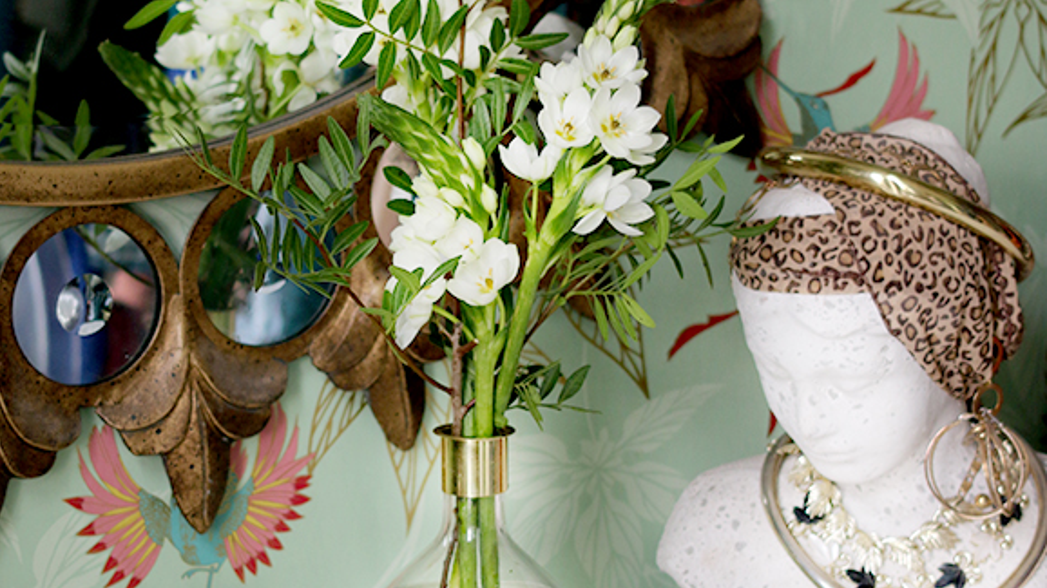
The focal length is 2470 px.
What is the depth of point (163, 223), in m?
1.334
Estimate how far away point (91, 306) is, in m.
1.312
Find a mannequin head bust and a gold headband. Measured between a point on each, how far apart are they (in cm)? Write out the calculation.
Mannequin head bust: at (861, 455), depth ≈ 130.7 cm
Gold headband: at (902, 194), depth ≈ 126.9 cm
Offset across the image ≈ 13.6 cm
Depth offset = 130.7 − 126.9 = 3.8 cm
Straight-line distance = √(offset across the image² + depth offset²) = √(13.6² + 3.8²) = 14.1 cm
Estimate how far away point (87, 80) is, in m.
1.289
